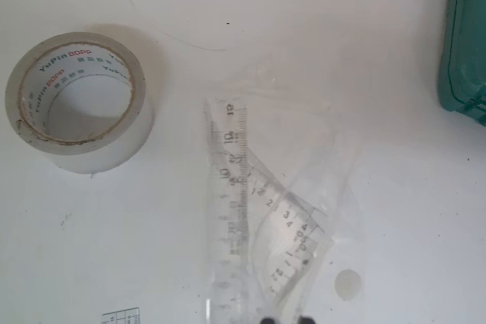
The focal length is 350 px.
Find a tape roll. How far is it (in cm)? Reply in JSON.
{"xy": [88, 123], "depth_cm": 30.1}
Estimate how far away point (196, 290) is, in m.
0.276
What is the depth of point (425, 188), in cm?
34.9
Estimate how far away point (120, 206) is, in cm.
28.6
